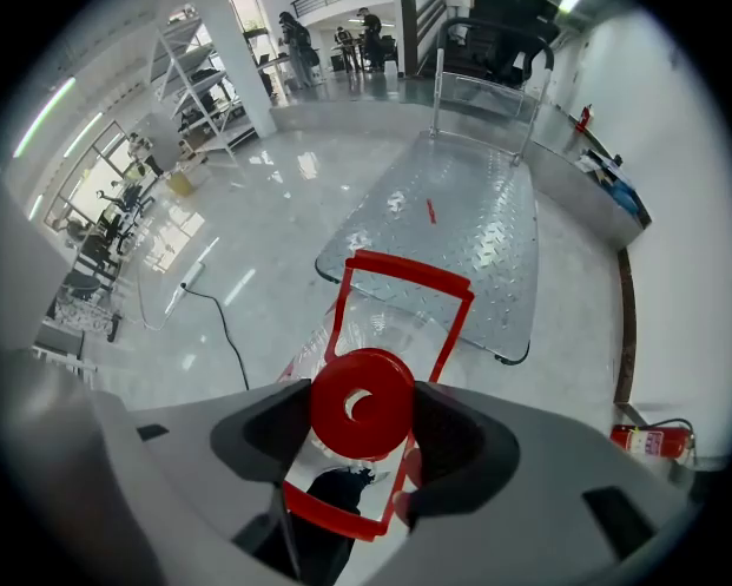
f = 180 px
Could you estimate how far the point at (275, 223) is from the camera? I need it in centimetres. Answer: approx. 89.9 cm
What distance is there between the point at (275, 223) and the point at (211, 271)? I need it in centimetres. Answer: approx. 46.7 cm
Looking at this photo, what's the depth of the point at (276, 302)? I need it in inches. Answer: approx. 28.1 in
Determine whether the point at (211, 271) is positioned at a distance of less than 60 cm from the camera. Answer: no
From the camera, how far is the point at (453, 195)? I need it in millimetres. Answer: approx. 575 mm
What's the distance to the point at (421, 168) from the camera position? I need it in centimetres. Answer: approx. 66.0 cm
